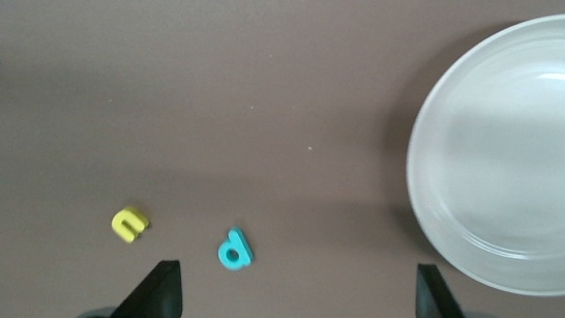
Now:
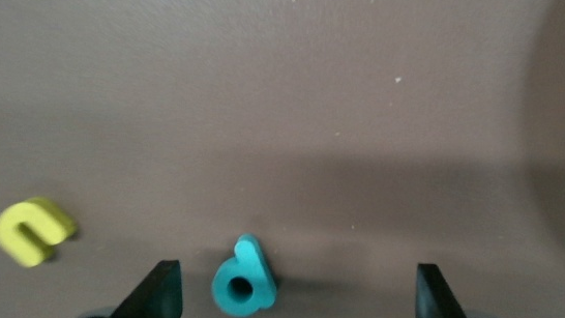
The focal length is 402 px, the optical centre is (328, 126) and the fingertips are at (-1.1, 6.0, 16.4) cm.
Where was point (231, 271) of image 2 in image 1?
[227, 246]
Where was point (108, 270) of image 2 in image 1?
[166, 244]
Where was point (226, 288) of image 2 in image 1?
[225, 254]
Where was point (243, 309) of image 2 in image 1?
[235, 265]
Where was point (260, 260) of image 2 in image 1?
[242, 241]
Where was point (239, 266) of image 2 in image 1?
[231, 244]
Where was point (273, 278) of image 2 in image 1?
[250, 249]
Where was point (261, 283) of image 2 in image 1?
[243, 252]
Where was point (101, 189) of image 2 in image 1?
[161, 202]
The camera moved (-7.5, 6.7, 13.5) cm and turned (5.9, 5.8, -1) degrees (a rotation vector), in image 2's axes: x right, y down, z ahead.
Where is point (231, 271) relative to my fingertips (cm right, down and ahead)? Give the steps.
Same point in image 1: (227, 246)
Lens distortion: small
With the camera's turn undone = (227, 246) rotated by (-5.9, -5.8, 1) degrees = (175, 295)
Disparity in x = 175 - 231 = -56 px
Pixels from centre = 175 - 328 = -153 px
Depth = (focal length · move right - pixels from centre · move ahead) / disparity = (402 · (-7.5) - (-153) · 13.5) / (-56) = (-3015 - (-2065.5)) / (-56) = -949.5 / (-56) = 17.0 cm
Right of the camera = (x - centre x) · depth / focal length = (231 - 328) · 17.0 / 402 = -4.1 cm
Down from the camera = (y - centre y) · depth / focal length = (271 - 126) · 17.0 / 402 = 6.1 cm
Offset = (right, down, depth) - fingertips = (-4.1, 6.1, 17.0) - (-1.1, 6.0, 16.4) = (-3.0, 0.1, 0.6) cm
Between the fingers? maybe
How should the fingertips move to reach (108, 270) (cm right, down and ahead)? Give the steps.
Same point in image 1: (166, 244)
Lens distortion: small
With the camera's turn undone = (166, 244) rotated by (-5.9, -5.8, 1) degrees = (107, 294)
Disparity in y = 294 - 270 = 24 px
Pixels from centre = 294 - 126 = 168 px
Depth = (focal length · move down - pixels from centre · move ahead) / disparity = (402 · 6.7 - 168 · 13.5) / 24 = (2693.4 - 2268) / 24 = 425.4 / 24 = 17.7 cm
Right of the camera = (x - centre x) · depth / focal length = (108 - 328) · 17.7 / 402 = -9.7 cm
Down from the camera = (y - centre y) · depth / focal length = (270 - 126) · 17.7 / 402 = 6.3 cm
Offset = (right, down, depth) - fingertips = (-9.7, 6.3, 17.7) - (-1.1, 6.0, 16.4) = (-8.6, 0.3, 1.3) cm
Between the fingers? no
